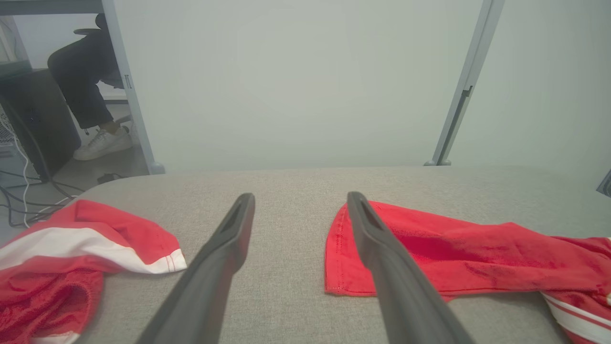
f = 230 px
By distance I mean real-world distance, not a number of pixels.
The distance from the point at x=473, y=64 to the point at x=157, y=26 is 913 mm.
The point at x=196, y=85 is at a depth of 658 mm.
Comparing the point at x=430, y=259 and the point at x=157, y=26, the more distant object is the point at x=157, y=26.
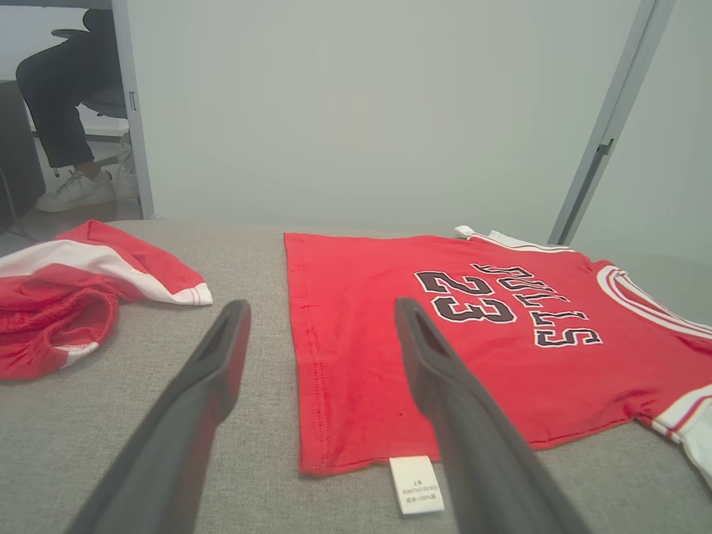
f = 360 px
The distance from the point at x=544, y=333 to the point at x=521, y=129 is 620 mm.
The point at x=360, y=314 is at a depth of 340 mm.
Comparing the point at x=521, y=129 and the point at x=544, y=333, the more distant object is the point at x=521, y=129.
